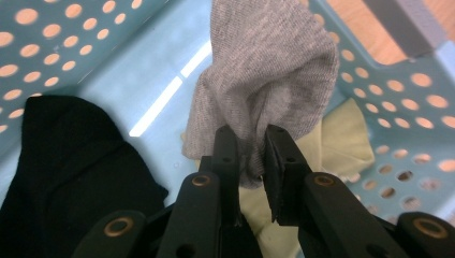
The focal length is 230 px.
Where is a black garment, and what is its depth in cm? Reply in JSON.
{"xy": [83, 178], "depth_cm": 15.4}
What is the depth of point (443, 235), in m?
0.051
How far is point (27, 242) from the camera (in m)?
0.158
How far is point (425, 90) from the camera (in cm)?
12.5
